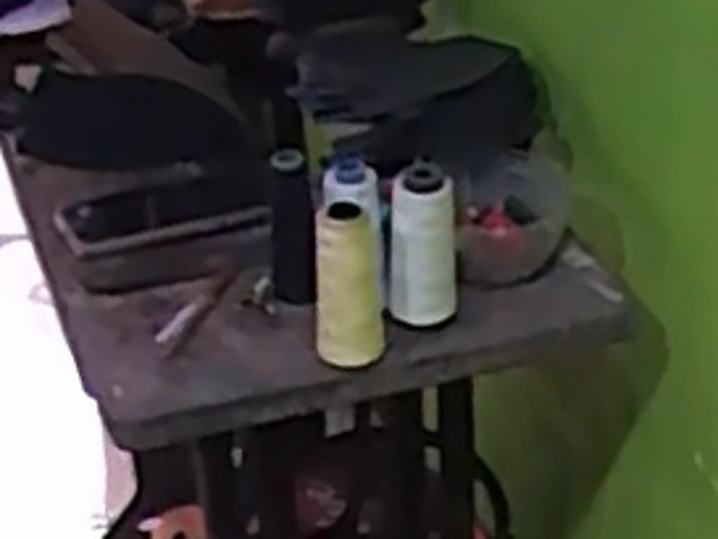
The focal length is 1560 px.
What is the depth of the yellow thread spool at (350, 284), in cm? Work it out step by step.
Edge pixels: (340, 201), (352, 368)
Actual span ≈ 11.6 cm
Span in pixels = √((352 - 340)² + (368 - 201)²) = 167 px
Depth = focal length × actual span / span in pixels = 1560 × 11.6 / 167 = 108.4 cm
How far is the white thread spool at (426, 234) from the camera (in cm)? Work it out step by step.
Edge pixels: (422, 161), (422, 328)
Actual span ≈ 11.9 cm
Span in pixels = 328 - 161 = 167 px
Depth = focal length × actual span / span in pixels = 1560 × 11.9 / 167 = 111.2 cm
